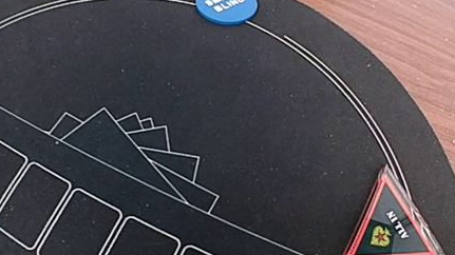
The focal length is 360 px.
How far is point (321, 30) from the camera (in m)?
0.268
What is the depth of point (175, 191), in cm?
19.7
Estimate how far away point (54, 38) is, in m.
0.241
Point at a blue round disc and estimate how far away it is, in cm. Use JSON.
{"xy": [224, 3], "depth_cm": 26.6}
